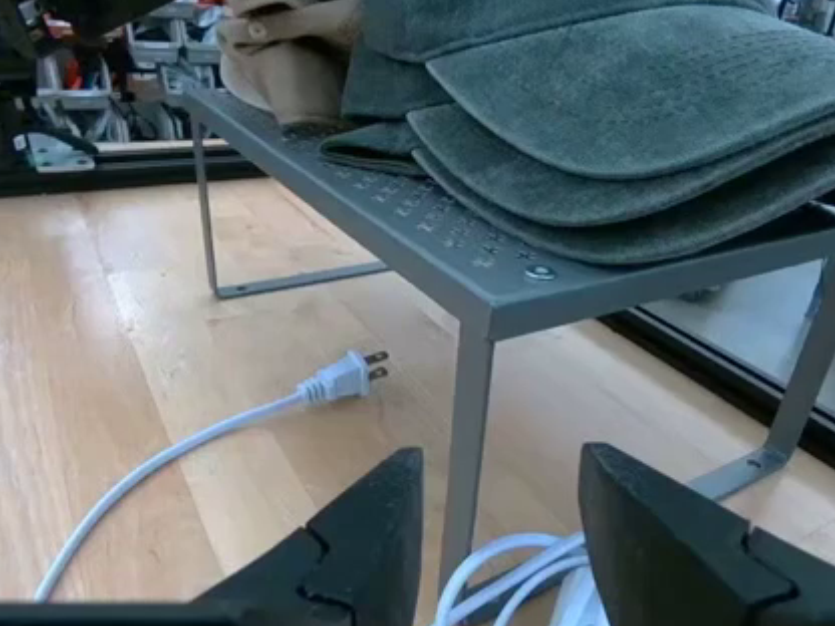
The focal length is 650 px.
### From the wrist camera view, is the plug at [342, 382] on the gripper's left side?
Yep

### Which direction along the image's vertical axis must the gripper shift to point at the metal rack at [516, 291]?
Up

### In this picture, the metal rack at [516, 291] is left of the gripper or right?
Right

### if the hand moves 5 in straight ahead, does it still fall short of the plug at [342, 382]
Yep

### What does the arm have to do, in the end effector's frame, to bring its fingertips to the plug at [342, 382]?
Left: 2.5 in; down: 3.1 in; forward: 9.2 in

